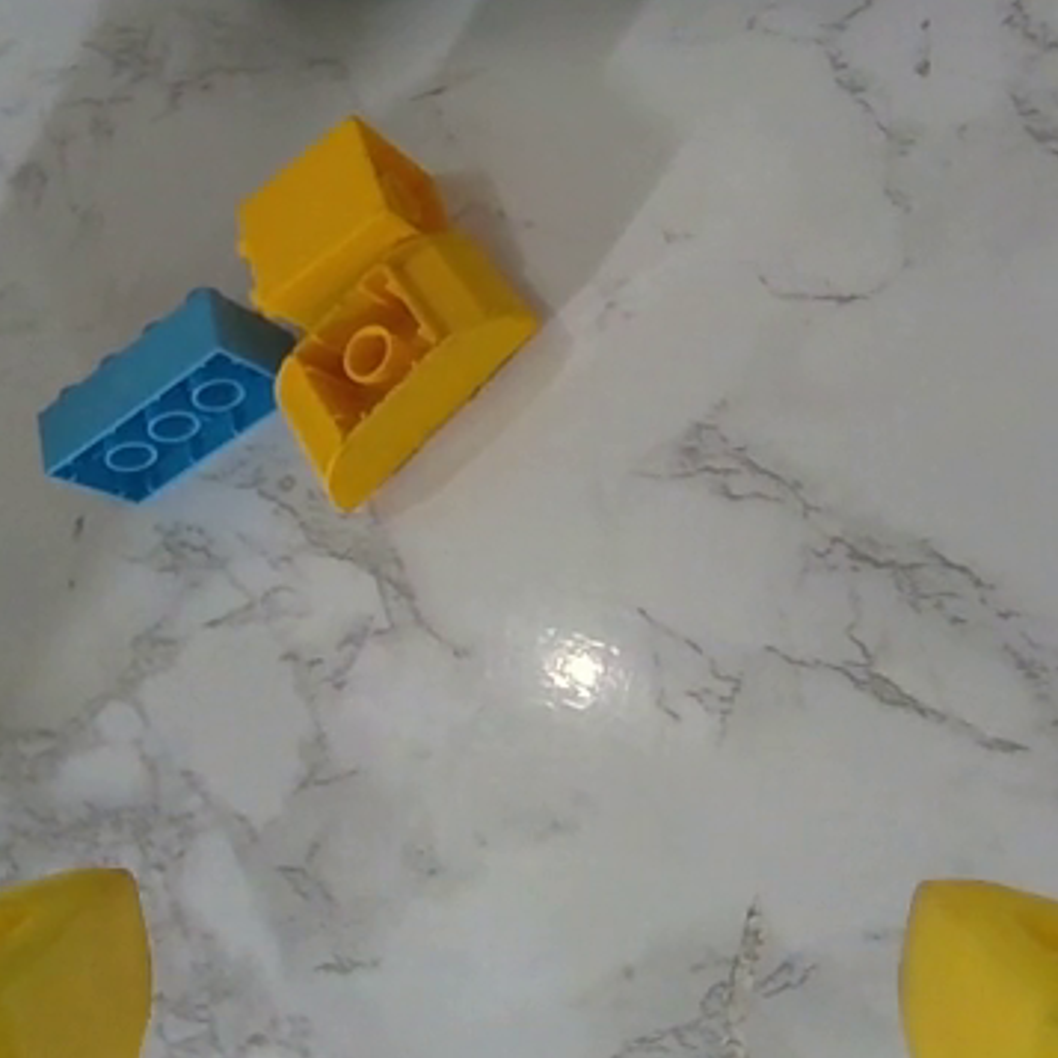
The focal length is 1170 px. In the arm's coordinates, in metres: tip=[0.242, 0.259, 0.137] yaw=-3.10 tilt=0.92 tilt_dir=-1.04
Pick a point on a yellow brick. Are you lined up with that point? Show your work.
Yellow brick: pixel (377, 315)
Spot straight below the gripper: (920, 924)
Error right in the image ≈ -0.102 m
Error up in the image ≈ 0.130 m
Image right, in the arm's axes = (cos(yaw), sin(yaw)) = (cos(-3.10), sin(-3.10)) = (-0.999, -0.042)
Image up, in the arm's axes = (-sin(yaw), cos(yaw)) = (0.042, -0.999)
Move = error right · image right + error up · image up = -0.102 · (-0.999, -0.042) + 0.130 · (0.042, -0.999) = (0.107, -0.126) m
Target = tip + move = (0.242, 0.259) + (0.107, -0.126) = (0.349, 0.133) m
Length of the move = √(0.107² + (-0.126)²) = 0.165 m
Lined up (within 0.02 m)? 0.165 ≥ 0.02, so no
